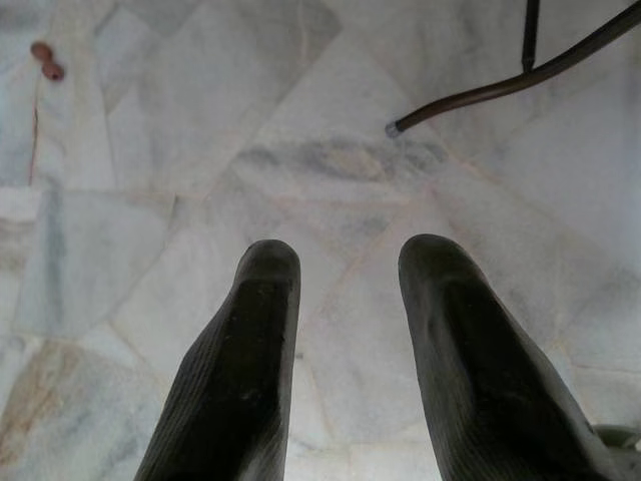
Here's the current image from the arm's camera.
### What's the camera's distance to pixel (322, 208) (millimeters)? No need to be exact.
746 millimeters

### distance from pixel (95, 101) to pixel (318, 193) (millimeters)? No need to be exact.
566 millimeters

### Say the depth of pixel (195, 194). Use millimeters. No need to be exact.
819 millimeters

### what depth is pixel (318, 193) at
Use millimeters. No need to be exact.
754 millimeters

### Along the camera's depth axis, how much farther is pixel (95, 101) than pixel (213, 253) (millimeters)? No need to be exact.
132 millimeters

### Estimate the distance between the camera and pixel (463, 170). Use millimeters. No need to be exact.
699 millimeters

